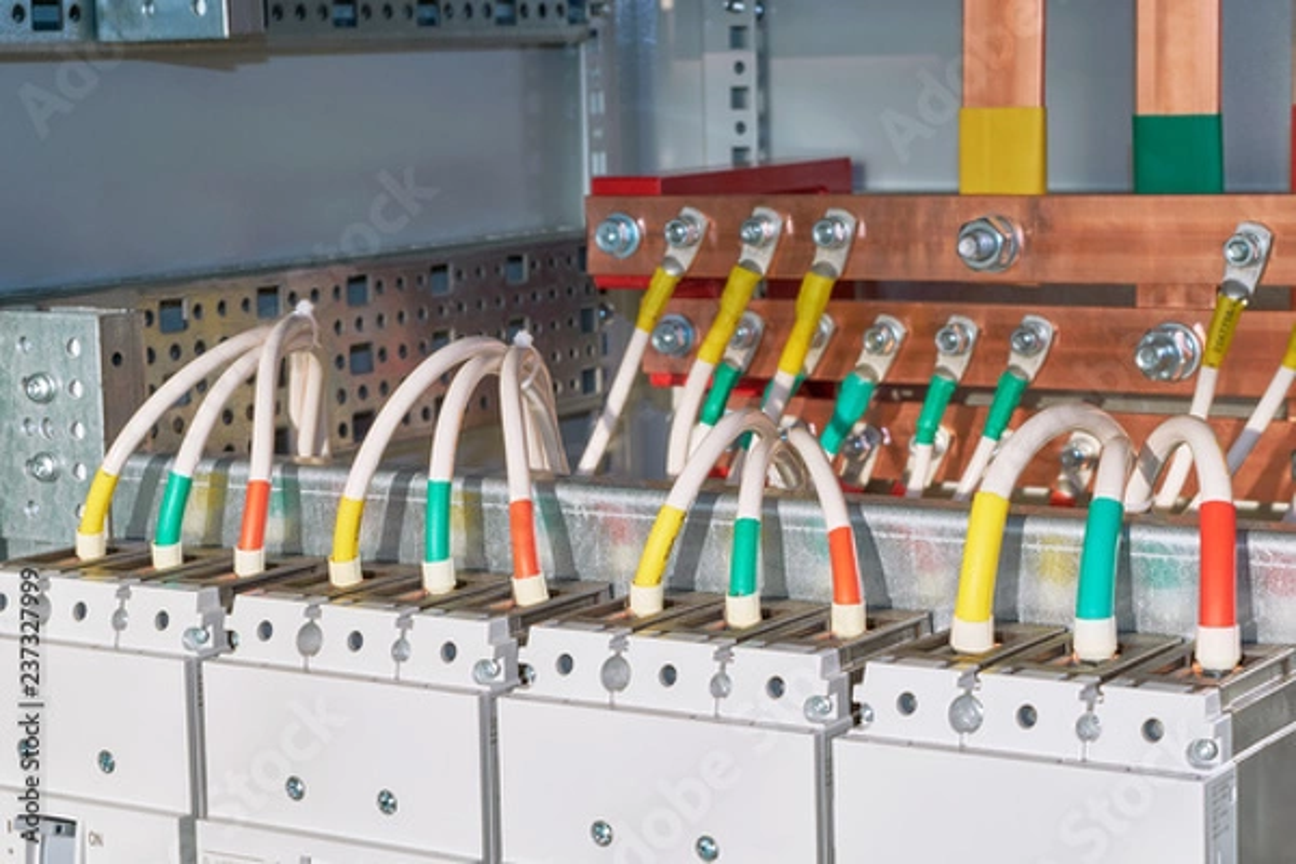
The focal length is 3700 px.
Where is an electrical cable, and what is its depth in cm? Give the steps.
Position in the image: (1210, 528)
Edges: (1173, 417), (1232, 668)
Apparent size = sqrt((1232 - 1173)^2 + (668 - 417)^2) = 258 px
Physical size ≈ 7.3 cm
Distance = focal length * physical size / apparent size = 3700 * 7.3 / 258 = 104.7 cm
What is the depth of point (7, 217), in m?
1.336
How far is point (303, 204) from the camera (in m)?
1.492
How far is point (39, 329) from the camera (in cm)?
129.0
